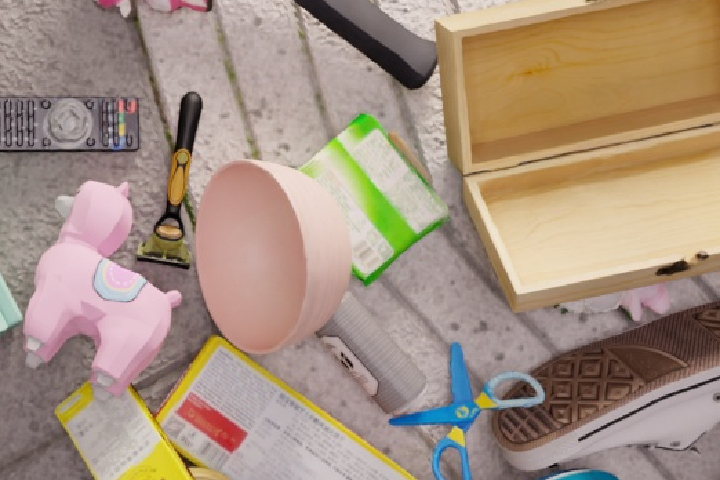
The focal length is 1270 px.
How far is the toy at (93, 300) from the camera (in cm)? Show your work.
Opposite edges: (109, 184), (111, 394)
True span across the view ≈ 16.1 cm
Apparent span = sqrt((111 - 109)^2 + (394 - 184)^2) = 210 px
Depth = focal length * true span / apparent span = 1270 * 16.1 / 210 = 97.4 cm
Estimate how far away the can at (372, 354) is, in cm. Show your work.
Opposite edges: (334, 314), (413, 404)
True span across the view ≈ 9.5 cm
Apparent span = sqrt((413 - 334)^2 + (404 - 314)^2) = 120 px
Depth = focal length * true span / apparent span = 1270 * 9.5 / 120 = 100.5 cm
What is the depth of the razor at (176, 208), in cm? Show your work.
Opposite edges: (194, 91), (163, 265)
True span across the view ≈ 14.3 cm
Apparent span = sqrt((194 - 163)^2 + (265 - 91)^2) = 177 px
Depth = focal length * true span / apparent span = 1270 * 14.3 / 177 = 102.6 cm
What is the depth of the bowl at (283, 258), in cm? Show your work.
Opposite edges: (262, 160), (262, 355)
True span across the view ≈ 14.9 cm
Apparent span = 355 - 160 = 195 px
Depth = focal length * true span / apparent span = 1270 * 14.9 / 195 = 97.0 cm
